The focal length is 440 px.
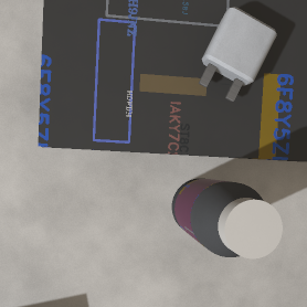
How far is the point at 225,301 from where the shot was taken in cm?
34.5

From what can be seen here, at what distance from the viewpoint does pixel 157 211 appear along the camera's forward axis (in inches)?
13.44

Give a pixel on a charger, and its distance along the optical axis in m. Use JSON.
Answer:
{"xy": [237, 50], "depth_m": 0.314}

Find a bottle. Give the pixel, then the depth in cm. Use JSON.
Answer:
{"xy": [228, 217], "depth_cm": 21.9}

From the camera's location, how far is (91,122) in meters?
0.323

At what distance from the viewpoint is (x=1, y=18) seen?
0.333 meters

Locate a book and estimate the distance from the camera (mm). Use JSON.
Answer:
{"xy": [164, 21], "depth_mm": 331}

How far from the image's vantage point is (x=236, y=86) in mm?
323

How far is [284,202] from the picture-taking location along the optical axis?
1.158 feet
